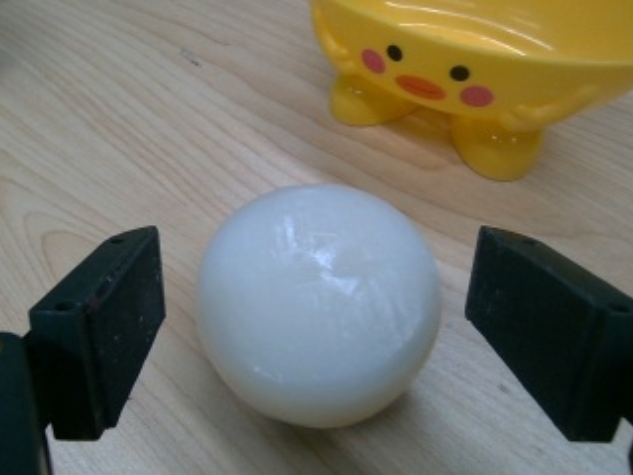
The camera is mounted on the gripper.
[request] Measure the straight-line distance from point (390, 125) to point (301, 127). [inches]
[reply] 1.5 inches
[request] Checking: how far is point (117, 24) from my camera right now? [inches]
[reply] 9.2 inches
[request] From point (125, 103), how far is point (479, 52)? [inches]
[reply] 6.1 inches
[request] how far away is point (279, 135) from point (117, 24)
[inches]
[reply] 5.2 inches
